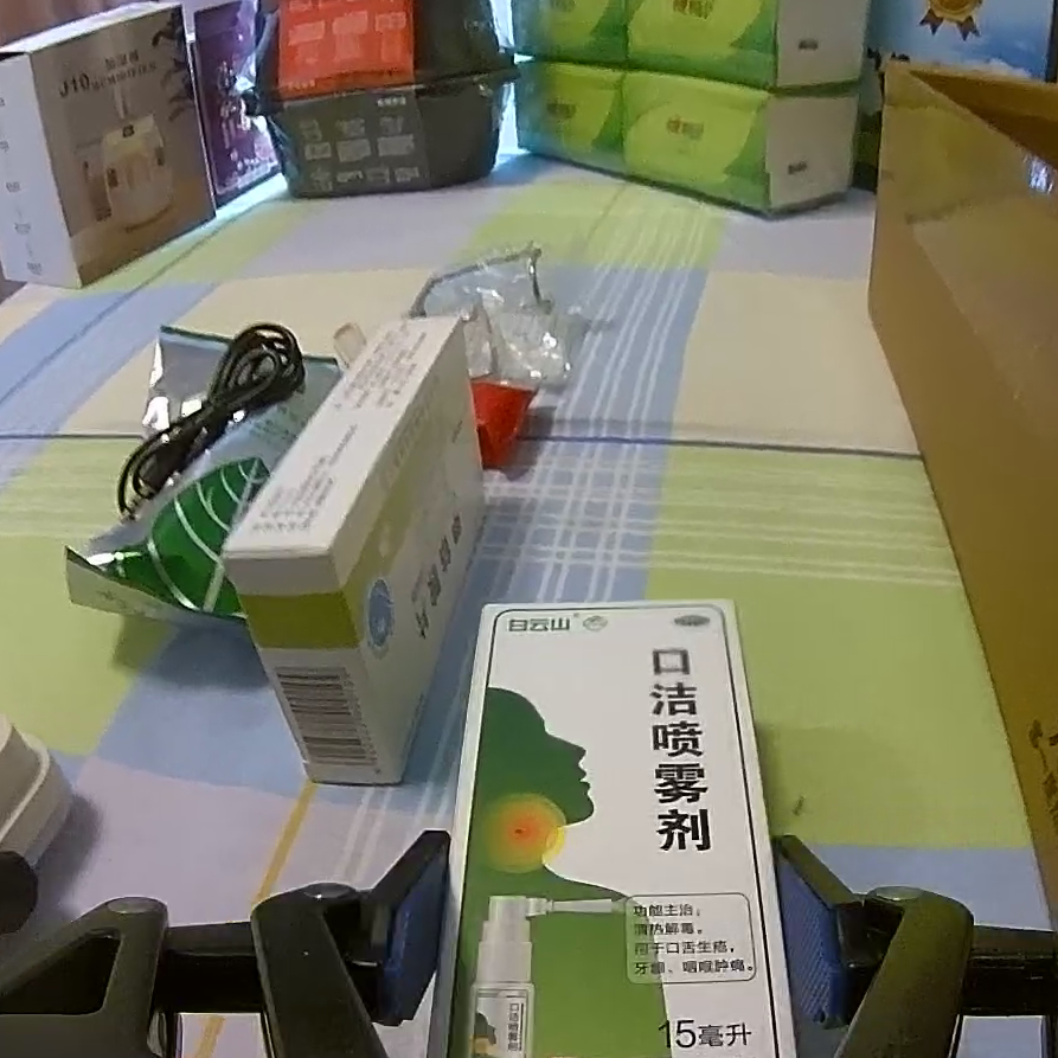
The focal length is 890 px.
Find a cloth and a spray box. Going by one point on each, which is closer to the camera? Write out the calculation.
Cloth: at (726, 443), depth ≈ 32.2 cm
Spray box: at (614, 925), depth ≈ 12.5 cm
Depths: 12.5 < 32.2
Closer: spray box
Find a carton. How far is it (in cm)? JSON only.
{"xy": [765, 26], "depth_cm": 42.1}
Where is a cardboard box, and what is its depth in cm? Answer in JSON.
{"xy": [81, 117], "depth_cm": 43.4}
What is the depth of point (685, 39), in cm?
46.7
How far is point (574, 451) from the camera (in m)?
0.32
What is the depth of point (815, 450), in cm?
31.6
